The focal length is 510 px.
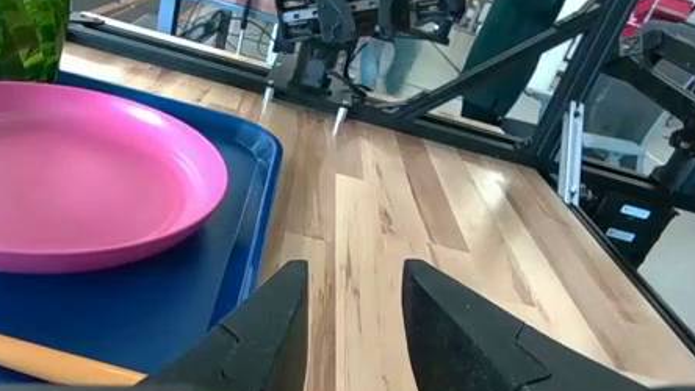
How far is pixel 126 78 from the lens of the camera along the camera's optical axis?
625 millimetres

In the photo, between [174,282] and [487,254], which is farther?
[487,254]

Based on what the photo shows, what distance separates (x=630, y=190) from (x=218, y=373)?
87.8 centimetres

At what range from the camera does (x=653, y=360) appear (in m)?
0.422

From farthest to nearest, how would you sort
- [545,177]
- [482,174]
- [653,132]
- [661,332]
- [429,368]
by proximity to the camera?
1. [653,132]
2. [545,177]
3. [482,174]
4. [661,332]
5. [429,368]

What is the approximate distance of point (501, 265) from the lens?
48.7cm

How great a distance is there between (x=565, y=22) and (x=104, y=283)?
0.662 m

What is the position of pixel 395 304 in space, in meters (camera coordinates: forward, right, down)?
(0.383, 0.035, 0.082)

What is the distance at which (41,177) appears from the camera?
14.33 inches

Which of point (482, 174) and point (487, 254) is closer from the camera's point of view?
point (487, 254)

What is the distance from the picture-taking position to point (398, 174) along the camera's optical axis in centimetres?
61.0

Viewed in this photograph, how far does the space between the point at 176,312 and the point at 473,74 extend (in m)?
0.561

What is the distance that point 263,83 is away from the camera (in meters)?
0.723

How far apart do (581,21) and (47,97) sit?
25.77 inches

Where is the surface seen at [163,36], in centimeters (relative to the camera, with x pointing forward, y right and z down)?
(77.6, -28.9, -24.9)

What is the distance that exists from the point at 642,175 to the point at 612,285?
0.413 metres

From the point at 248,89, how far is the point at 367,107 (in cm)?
17.4

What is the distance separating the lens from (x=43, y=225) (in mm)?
318

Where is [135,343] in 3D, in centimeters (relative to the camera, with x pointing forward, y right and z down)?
(27.3, -11.8, 8.2)

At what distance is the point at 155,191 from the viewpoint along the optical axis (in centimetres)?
39.6

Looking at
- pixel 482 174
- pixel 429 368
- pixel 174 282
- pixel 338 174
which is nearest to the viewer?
pixel 429 368

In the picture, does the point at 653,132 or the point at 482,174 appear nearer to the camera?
the point at 482,174

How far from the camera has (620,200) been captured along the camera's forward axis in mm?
818
